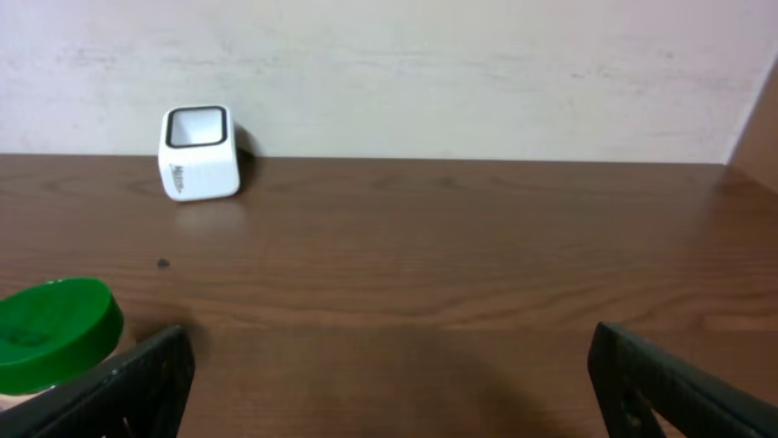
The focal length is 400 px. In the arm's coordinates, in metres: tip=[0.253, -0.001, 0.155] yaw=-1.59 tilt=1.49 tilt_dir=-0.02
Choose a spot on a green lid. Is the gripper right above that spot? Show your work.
Green lid: pixel (61, 318)
Going straight down, the gripper lands: below the image
Error right in the image ≈ -0.176 m
Error up in the image ≈ 0.090 m
Image right, in the arm's axes = (cos(yaw), sin(yaw)) = (cos(-1.59), sin(-1.59)) = (-0.019, -1.000)
Image up, in the arm's axes = (-sin(yaw), cos(yaw)) = (1.000, -0.019)
Move = error right × image right + error up × image up = -0.176 × (-0.019, -1.000) + 0.090 × (1.000, -0.019) = (0.093, 0.174) m
New position = tip + move = (0.253, -0.001) + (0.093, 0.174) = (0.346, 0.173) m
Length of the move = √(0.093² + 0.174²) = 0.197 m
Lined up (within 0.02 m)? 0.197 ≥ 0.02, so no
